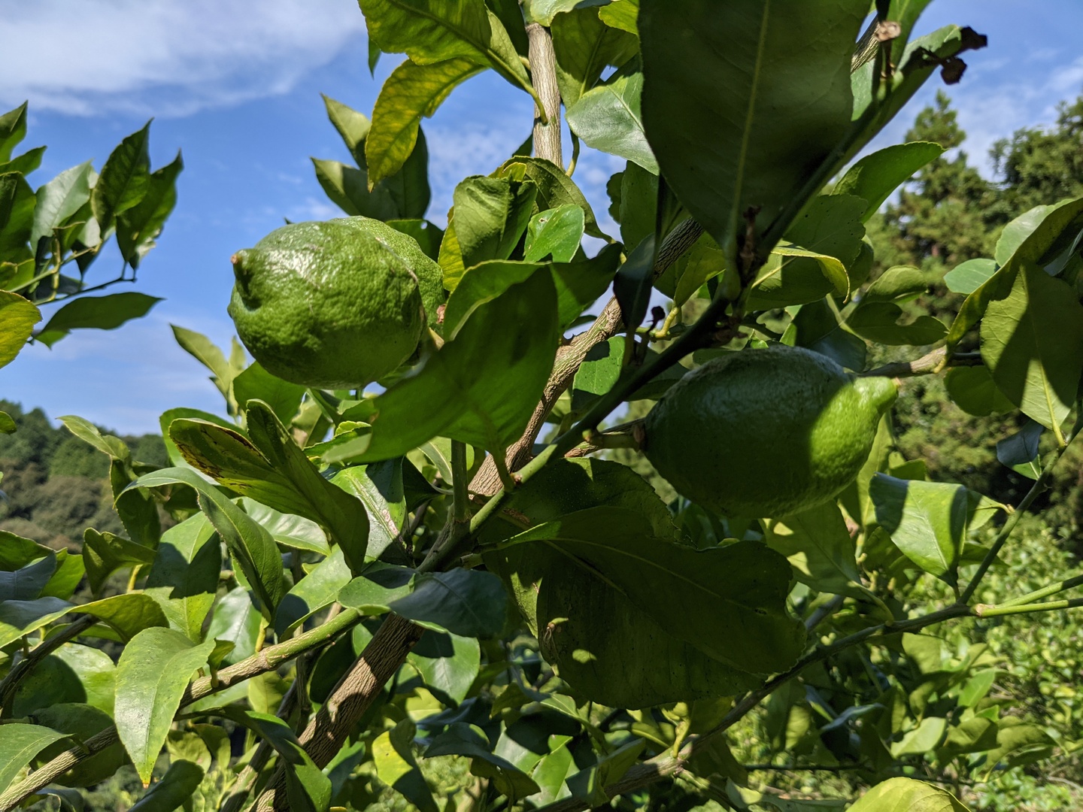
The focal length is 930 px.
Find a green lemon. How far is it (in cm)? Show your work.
Position in the image: (765, 430)
Endpoints: (644, 449), (893, 401)
Apparent size = sqrt((893 - 644)**2 + (449 - 401)**2) = 254 px
Real size ~ 8.2 cm
Depth = focal length * real size / apparent size = 930 * 8.2 / 254 = 30.0 cm
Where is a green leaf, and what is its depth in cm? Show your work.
Position in the image: (692, 574)
Endpoints: (547, 522), (802, 639)
Apparent size = sqrt((802 - 547)**2 + (639 - 522)**2) = 281 px
Real size ~ 9.4 cm
Depth = focal length * real size / apparent size = 930 * 9.4 / 281 = 31.1 cm
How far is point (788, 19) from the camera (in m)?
0.252
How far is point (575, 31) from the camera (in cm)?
45.6
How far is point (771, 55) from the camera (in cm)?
25.6
